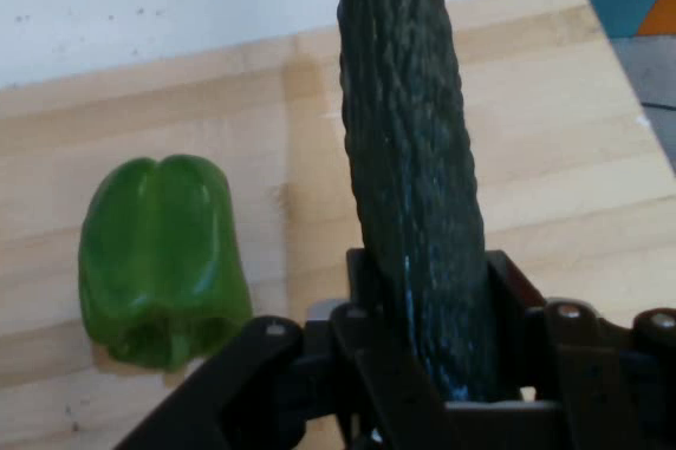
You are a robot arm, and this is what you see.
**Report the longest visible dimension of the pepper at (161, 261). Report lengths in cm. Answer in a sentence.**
Measured along its longest side, the pepper at (161, 261) is about 9.0 centimetres.

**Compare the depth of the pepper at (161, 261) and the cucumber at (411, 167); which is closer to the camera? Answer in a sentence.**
The nearer to the camera, of the pepper at (161, 261) and the cucumber at (411, 167), is the cucumber.

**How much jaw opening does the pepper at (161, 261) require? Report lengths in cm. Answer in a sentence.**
The real-world width of the pepper at (161, 261) is close to 6.3 centimetres.

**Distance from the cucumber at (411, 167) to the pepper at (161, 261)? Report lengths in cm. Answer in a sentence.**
The vector from the pepper at (161, 261) to the cucumber at (411, 167) has a length of 15.0 centimetres.

